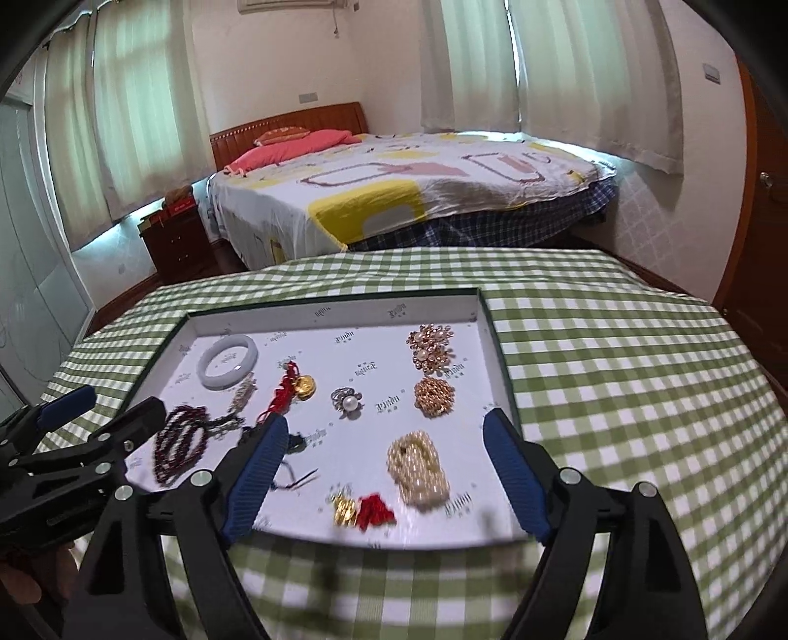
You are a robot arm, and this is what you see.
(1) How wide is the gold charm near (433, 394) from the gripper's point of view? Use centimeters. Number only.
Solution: 2.8
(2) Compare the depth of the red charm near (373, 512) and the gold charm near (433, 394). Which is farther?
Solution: gold charm
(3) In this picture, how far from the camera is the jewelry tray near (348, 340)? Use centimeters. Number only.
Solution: 28.0
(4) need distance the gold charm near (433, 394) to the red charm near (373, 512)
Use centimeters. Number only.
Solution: 9.3
